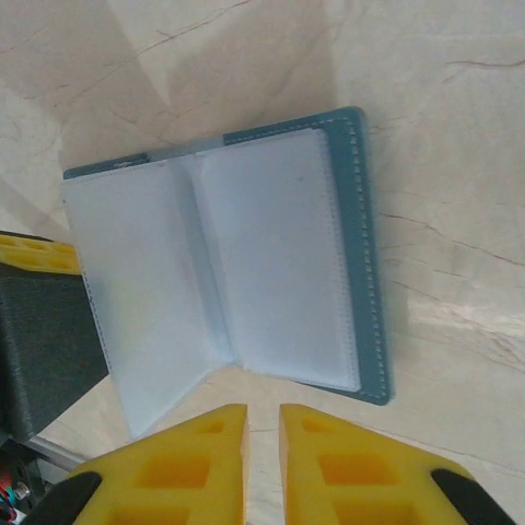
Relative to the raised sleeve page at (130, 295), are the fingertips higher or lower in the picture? lower
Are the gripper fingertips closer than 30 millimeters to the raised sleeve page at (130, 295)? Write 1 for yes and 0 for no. 0
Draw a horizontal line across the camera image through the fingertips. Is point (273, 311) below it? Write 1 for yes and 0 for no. 0
